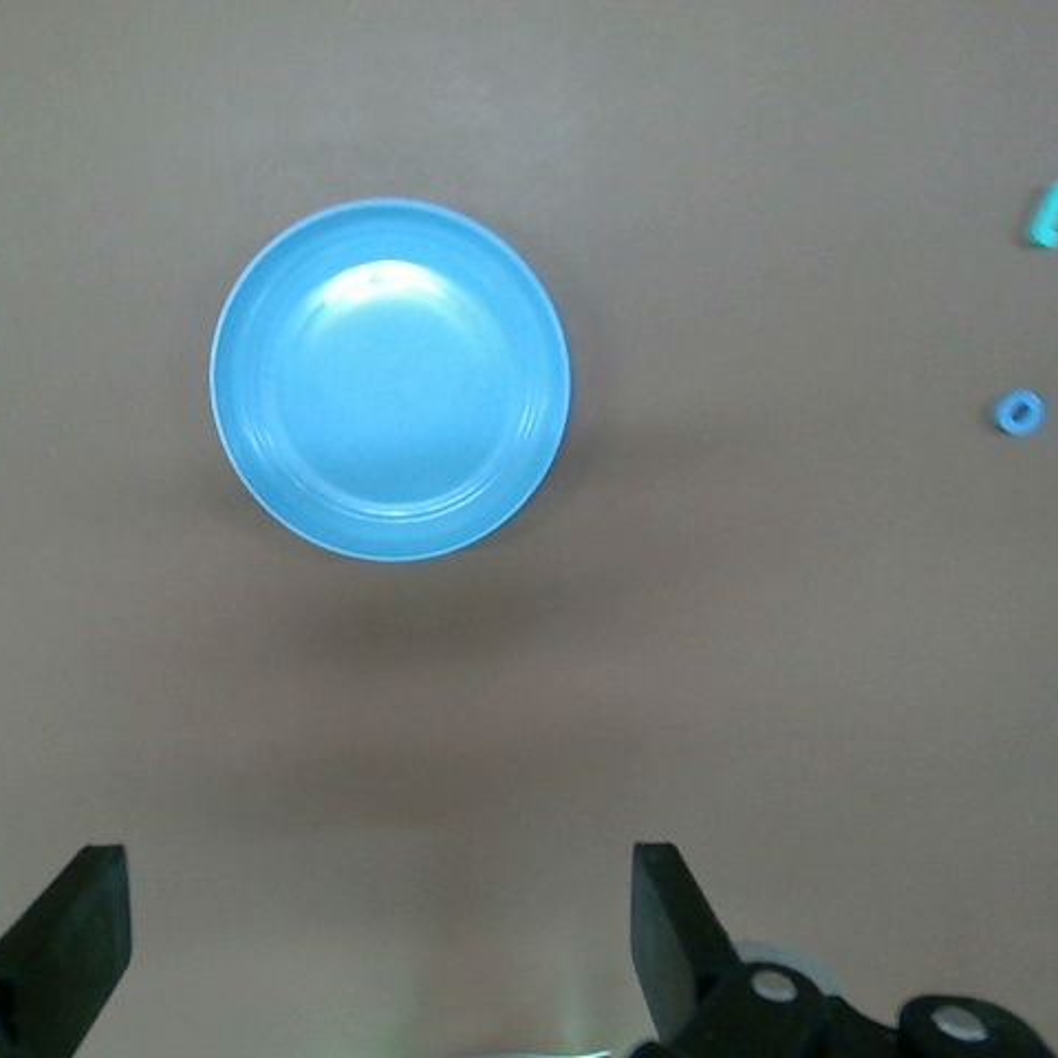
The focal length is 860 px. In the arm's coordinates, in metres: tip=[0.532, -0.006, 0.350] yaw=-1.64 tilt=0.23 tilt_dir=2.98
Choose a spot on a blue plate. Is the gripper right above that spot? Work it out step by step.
Blue plate: pixel (391, 382)
Going straight down, the gripper lands at: (430, 456)
Offset right in the image ≈ -0.022 m
Offset up in the image ≈ 0.043 m
Image right, in the arm's axes = (cos(yaw), sin(yaw)) = (cos(-1.64), sin(-1.64)) = (-0.069, -0.998)
Image up, in the arm's axes = (-sin(yaw), cos(yaw)) = (0.998, -0.069)
Move = offset right × image right + offset up × image up = -0.022 × (-0.069, -0.998) + 0.043 × (0.998, -0.069) = (0.044, 0.019) m
Target = tip + move = (0.532, -0.006) + (0.044, 0.019) = (0.576, 0.013) m
Distance to move = √(0.044² + 0.019²) = 0.048 m
Lined up (within 0.02 m)? 0.048 ≥ 0.02, so no
